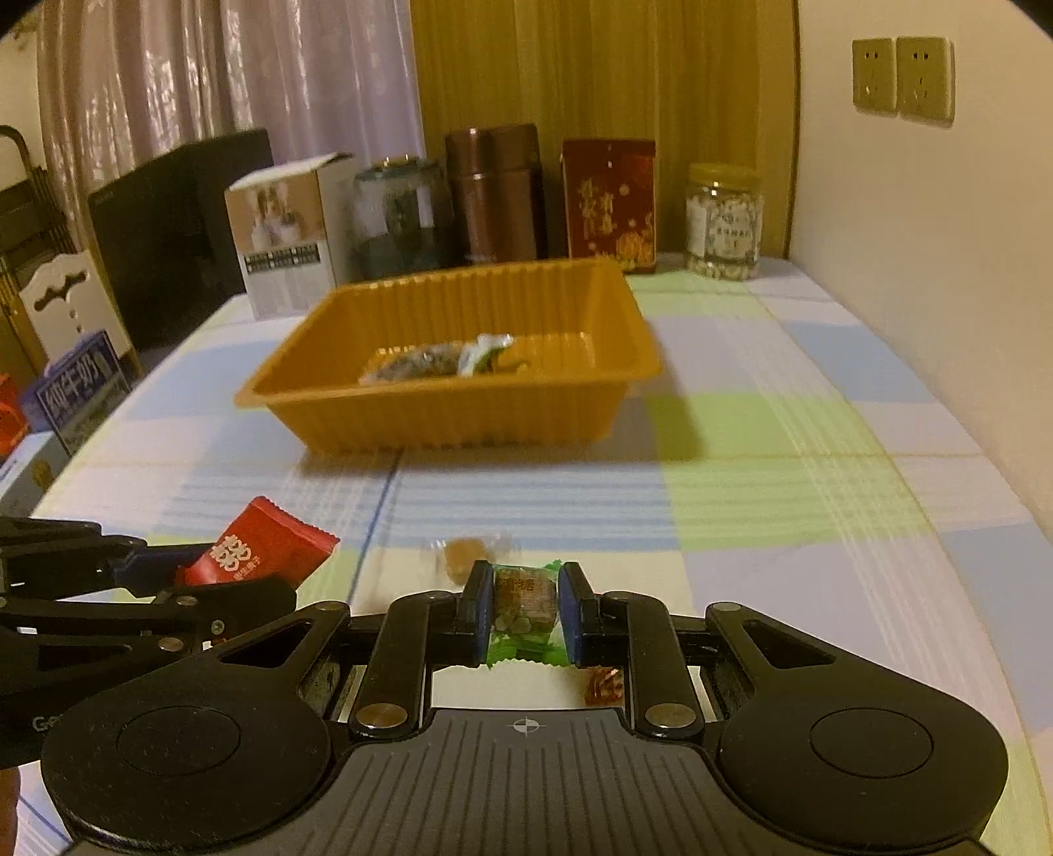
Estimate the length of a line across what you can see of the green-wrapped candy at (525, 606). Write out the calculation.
Physical size ≈ 2.5 cm
Opposite edges: (525, 566), (526, 661)
Size in pixels = √((526 - 525)² + (661 - 566)²) = 95 px
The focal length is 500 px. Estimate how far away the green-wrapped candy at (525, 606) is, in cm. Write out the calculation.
Distance from the camera = focal length · physical size / size in pixels = 500 · 2.5 / 95 = 13.2 cm
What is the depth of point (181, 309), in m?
0.751
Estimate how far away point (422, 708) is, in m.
0.060
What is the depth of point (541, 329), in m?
0.444
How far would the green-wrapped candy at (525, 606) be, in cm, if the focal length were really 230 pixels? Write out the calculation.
Distance from the camera = focal length · physical size / size in pixels = 230 · 2.5 / 95 = 6.1 cm
